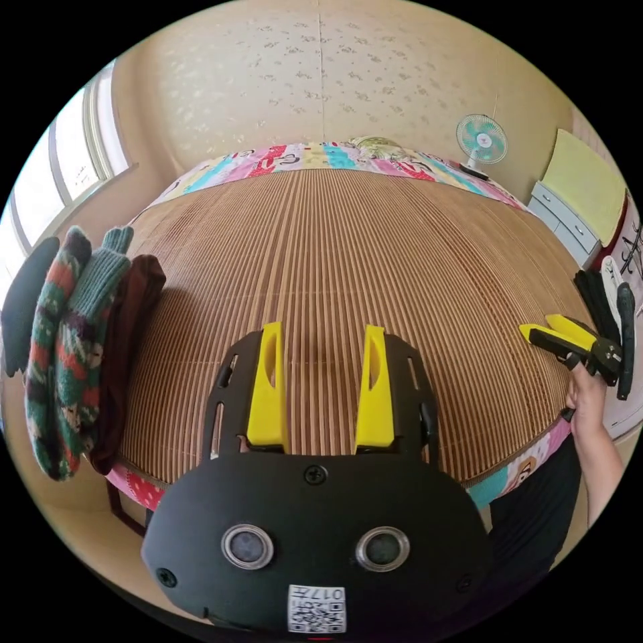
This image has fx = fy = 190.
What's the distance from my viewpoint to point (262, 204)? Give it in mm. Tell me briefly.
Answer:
From where the picture was taken, point (262, 204) is about 458 millimeters away.
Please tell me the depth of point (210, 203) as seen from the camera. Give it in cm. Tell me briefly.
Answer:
The estimated depth of point (210, 203) from the camera is 49 centimeters.
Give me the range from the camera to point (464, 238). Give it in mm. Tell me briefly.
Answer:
The camera is separated from point (464, 238) by 371 millimeters.
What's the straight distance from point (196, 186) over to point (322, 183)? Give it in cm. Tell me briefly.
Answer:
Measured point to point, point (196, 186) and point (322, 183) are 67 centimeters apart.
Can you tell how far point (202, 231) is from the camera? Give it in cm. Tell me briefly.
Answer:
Along the camera's viewing axis, point (202, 231) is 40 centimeters out.
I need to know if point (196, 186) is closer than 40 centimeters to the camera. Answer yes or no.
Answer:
no
